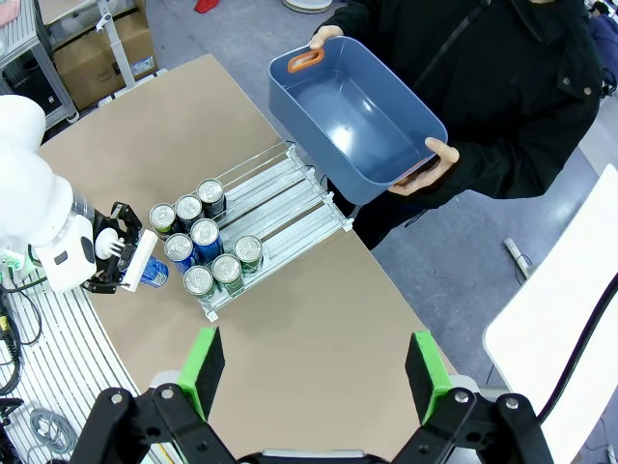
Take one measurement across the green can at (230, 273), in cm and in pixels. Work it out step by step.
Actual size ≈ 4.9 cm
Edge pixels: (219, 283), (240, 264)
Size in the image = √((240 − 219)² + (283 − 264)²) = 28 px
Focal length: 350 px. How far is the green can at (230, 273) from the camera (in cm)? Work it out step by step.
Depth = focal length × actual size / size in the image = 350 × 4.9 / 28 = 61.3 cm
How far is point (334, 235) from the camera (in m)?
0.792
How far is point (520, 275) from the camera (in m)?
1.869
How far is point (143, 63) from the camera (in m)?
1.789
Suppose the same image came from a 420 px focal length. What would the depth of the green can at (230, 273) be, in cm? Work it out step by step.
Depth = focal length × actual size / size in the image = 420 × 4.9 / 28 = 73.5 cm
